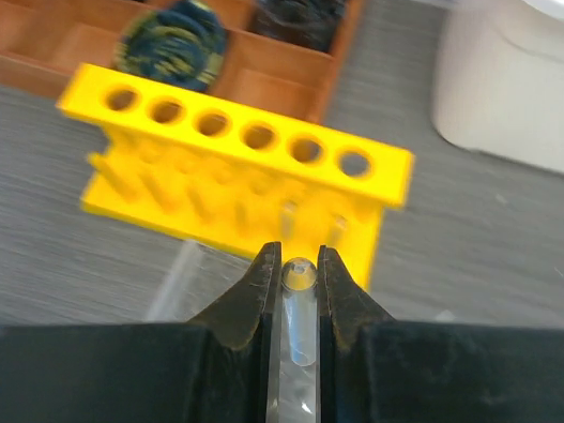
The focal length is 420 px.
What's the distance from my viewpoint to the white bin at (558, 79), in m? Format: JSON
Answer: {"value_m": 0.26}
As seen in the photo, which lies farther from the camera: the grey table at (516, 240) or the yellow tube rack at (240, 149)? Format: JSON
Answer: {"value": "grey table"}
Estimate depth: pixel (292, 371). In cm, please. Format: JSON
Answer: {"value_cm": 30}
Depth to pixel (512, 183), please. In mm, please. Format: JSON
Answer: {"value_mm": 363}
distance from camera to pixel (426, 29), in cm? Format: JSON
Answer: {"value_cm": 43}
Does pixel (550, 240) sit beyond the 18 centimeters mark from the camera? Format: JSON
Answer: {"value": true}
